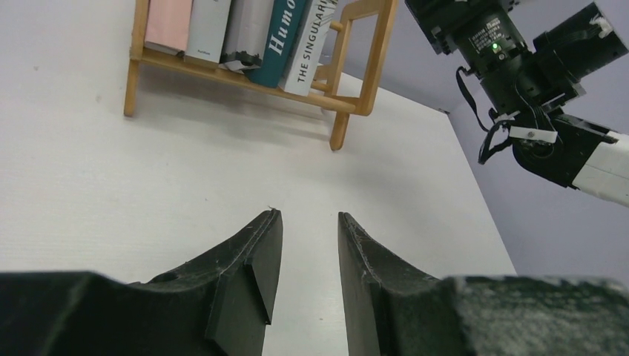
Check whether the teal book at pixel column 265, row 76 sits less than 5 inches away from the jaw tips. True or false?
false
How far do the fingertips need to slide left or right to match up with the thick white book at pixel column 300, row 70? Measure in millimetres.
left 25 millimetres
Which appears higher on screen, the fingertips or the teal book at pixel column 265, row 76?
the teal book at pixel column 265, row 76
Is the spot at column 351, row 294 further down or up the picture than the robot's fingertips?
down
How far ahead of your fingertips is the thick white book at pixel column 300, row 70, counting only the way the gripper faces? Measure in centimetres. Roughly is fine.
32 centimetres
